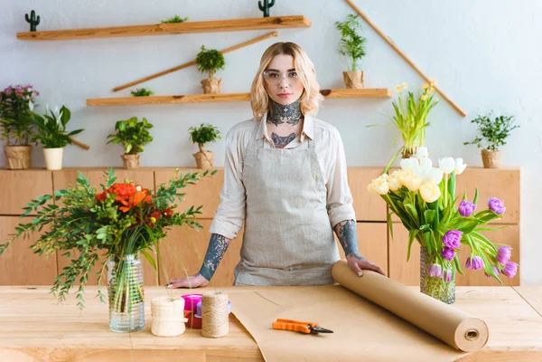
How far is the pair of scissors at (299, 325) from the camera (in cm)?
162.9
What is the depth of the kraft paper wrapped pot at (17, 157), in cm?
428.5
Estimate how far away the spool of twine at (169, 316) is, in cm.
163.7
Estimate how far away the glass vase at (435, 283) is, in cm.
187.8
